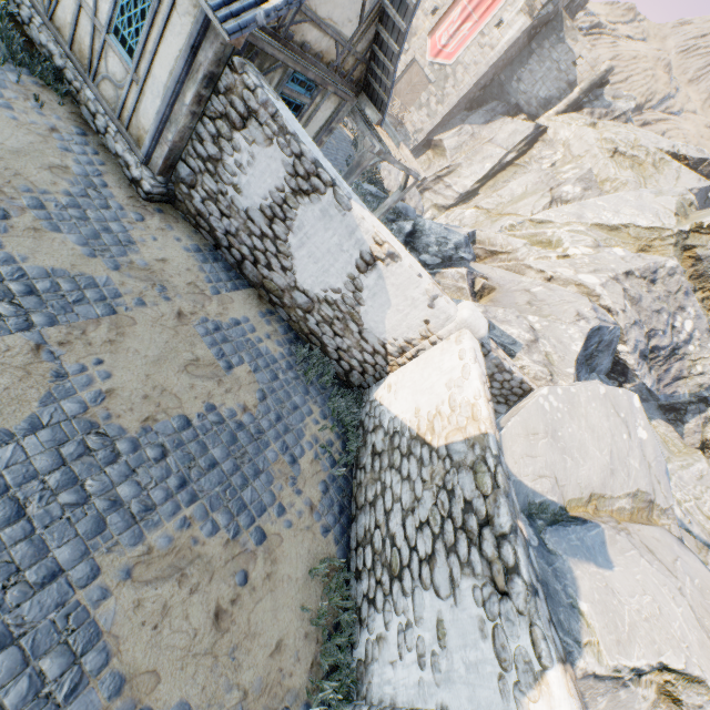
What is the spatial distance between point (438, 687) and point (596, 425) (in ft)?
18.7

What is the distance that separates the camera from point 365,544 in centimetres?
591

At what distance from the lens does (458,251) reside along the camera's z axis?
15.4 metres

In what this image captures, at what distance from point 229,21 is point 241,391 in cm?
530

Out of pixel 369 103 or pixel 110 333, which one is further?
pixel 369 103

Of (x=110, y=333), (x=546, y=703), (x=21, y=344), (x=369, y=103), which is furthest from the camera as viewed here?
(x=369, y=103)

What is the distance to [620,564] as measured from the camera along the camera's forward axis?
5125mm

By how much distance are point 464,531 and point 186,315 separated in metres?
5.56

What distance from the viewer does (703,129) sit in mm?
59250

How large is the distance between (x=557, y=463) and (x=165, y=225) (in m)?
8.66

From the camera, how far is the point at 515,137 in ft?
102

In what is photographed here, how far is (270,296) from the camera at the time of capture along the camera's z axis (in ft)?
25.5

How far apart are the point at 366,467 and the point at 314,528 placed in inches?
58.8

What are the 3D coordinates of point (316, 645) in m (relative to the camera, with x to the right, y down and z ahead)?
(-0.53, 4.03, 4.93)

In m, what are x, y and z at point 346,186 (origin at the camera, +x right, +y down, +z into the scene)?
(-0.15, -3.00, 6.34)

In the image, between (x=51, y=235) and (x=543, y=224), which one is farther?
(x=543, y=224)

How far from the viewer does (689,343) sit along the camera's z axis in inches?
602

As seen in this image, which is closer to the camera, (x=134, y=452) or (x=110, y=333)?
(x=134, y=452)

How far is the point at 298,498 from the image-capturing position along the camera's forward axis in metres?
5.91

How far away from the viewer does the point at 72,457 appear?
13.6 ft

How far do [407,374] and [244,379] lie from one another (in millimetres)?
3183

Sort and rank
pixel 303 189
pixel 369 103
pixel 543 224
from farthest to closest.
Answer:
pixel 543 224 → pixel 369 103 → pixel 303 189

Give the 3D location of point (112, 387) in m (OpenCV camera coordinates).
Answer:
(-3.28, 0.44, 4.80)
